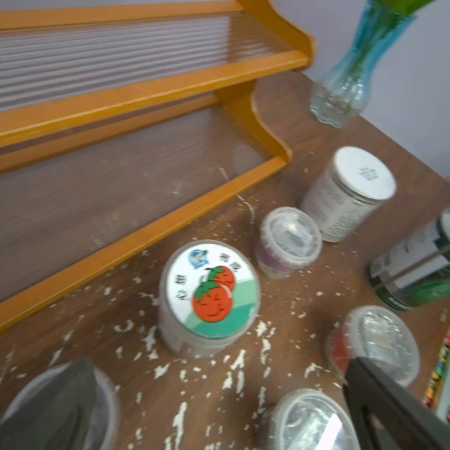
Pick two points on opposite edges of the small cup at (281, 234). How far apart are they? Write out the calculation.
True size ≈ 6.8 cm
Edge pixels: (270, 211), (299, 269)
Apparent size = √((299 − 270)² + (269 − 211)²) = 65 px
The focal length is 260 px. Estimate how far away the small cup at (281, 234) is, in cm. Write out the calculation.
Depth = focal length × true size ÷ apparent size = 260 × 6.8 ÷ 65 = 27.2 cm
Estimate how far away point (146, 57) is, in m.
0.253
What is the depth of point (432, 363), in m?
0.320
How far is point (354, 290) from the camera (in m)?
0.351
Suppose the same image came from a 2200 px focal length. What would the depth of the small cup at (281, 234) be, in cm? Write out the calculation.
Depth = focal length × true size ÷ apparent size = 2200 × 6.8 ÷ 65 = 230.2 cm
